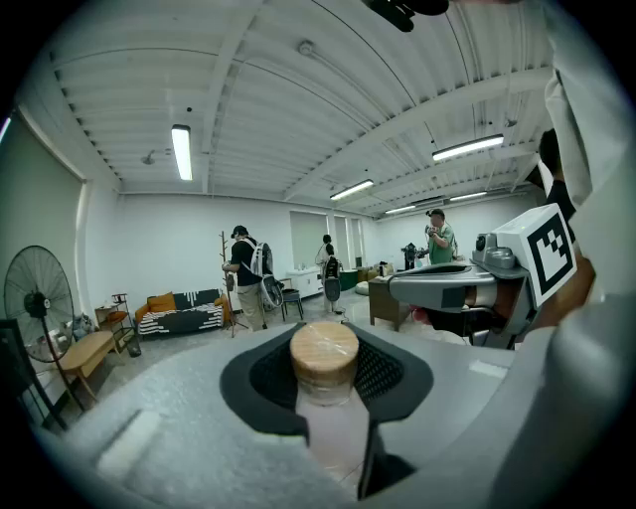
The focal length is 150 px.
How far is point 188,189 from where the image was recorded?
2.32 metres

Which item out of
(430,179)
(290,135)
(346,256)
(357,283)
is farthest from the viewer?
(346,256)

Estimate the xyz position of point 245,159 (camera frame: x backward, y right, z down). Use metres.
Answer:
(-2.078, -1.201, -1.515)

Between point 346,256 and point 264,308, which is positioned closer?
point 264,308

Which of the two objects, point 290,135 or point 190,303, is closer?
point 290,135

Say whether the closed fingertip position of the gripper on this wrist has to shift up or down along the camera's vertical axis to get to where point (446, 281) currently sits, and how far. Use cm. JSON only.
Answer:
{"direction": "up", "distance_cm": 2.8}

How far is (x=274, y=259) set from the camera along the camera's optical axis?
3640mm

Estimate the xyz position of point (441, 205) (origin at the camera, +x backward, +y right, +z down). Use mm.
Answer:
(-4361, 4341, -1679)

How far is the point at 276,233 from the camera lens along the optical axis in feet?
12.26

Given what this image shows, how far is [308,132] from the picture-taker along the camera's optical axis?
1.69 m

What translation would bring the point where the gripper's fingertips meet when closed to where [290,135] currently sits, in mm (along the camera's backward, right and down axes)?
(-1606, -401, -1635)

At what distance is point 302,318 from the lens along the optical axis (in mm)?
2709

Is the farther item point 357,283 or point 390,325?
point 357,283

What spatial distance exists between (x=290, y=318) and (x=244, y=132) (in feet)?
10.13

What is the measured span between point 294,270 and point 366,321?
219.2cm

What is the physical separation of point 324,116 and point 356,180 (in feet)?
6.52

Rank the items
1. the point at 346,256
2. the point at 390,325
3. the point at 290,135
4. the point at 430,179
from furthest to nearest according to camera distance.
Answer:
the point at 346,256 > the point at 430,179 > the point at 390,325 > the point at 290,135

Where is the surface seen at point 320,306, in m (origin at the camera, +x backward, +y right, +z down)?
(-3.271, 0.017, 1.228)

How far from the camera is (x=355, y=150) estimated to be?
192.7 cm

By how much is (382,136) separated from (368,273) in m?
3.80

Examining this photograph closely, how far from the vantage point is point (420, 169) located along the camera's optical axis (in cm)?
266.1

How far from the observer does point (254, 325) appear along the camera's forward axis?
1817mm

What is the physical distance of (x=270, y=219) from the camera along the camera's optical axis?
3649 millimetres

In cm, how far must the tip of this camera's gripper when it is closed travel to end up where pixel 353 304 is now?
340.9

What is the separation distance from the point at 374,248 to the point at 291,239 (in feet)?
12.44

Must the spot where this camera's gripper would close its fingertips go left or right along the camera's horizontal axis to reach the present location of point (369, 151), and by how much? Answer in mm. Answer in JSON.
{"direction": "right", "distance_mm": 817}

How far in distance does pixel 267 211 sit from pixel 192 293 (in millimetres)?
2528
